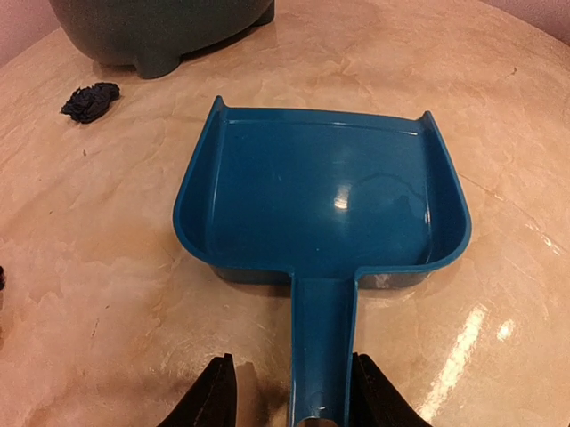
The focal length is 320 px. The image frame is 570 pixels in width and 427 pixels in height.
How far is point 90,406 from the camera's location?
92mm

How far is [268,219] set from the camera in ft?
0.431

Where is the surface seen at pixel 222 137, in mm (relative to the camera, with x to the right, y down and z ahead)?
(-32, -38, 152)

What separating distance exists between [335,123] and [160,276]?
0.371 ft

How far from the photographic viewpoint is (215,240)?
12.8 cm

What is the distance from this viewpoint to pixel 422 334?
0.347ft

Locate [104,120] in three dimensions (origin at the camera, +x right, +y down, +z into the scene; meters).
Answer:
(-0.127, -0.065, 0.189)

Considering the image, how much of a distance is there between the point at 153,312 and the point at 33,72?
1.205 ft

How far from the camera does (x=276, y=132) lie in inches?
6.08

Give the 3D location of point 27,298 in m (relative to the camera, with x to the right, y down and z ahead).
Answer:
(-0.130, 0.043, 0.117)

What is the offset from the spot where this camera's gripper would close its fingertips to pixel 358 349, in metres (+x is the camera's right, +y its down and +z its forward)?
(0.025, -0.002, 0.011)

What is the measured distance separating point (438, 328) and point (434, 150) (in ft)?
0.279

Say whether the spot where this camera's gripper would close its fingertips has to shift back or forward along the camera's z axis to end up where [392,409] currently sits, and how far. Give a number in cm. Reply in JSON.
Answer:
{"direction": "back", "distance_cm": 3.2}

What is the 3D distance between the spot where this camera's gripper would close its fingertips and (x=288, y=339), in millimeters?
15

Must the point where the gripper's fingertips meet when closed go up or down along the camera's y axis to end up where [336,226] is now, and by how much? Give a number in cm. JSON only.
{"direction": "up", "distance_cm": 4.6}

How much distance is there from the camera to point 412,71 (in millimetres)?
205

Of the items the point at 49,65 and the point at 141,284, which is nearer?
the point at 141,284

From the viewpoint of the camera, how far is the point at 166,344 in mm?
108

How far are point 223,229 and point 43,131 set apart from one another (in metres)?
0.192

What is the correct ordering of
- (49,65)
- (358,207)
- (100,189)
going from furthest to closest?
(49,65) > (100,189) > (358,207)

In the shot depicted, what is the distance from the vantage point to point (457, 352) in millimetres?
100

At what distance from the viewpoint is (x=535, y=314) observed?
0.104 metres

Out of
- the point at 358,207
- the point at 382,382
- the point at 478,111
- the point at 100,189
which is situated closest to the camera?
the point at 382,382

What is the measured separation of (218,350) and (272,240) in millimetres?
48

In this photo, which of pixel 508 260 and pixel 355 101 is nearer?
pixel 508 260

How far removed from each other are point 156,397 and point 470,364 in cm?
11.9

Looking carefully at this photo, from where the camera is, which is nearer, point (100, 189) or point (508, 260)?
point (508, 260)
